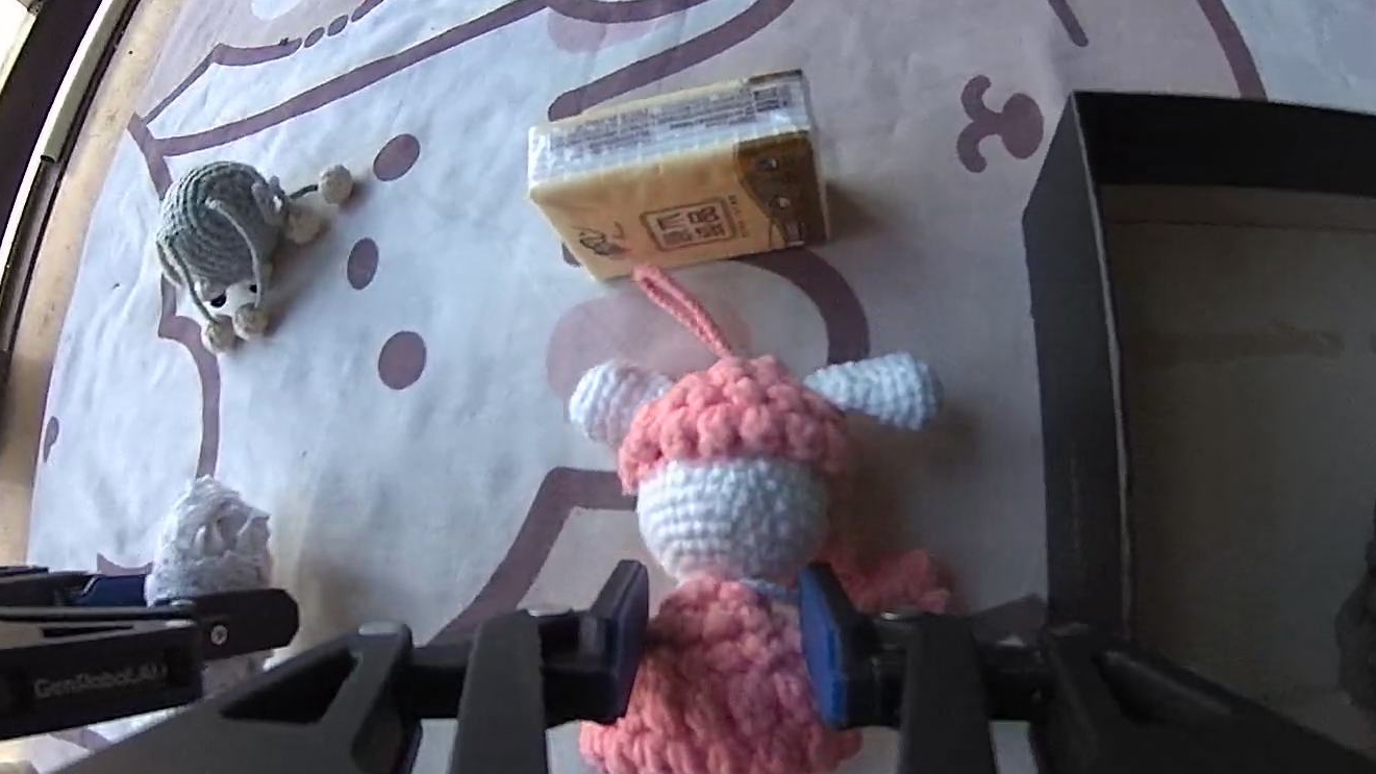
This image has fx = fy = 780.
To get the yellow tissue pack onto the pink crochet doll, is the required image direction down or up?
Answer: down
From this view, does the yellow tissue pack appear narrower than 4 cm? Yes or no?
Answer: no
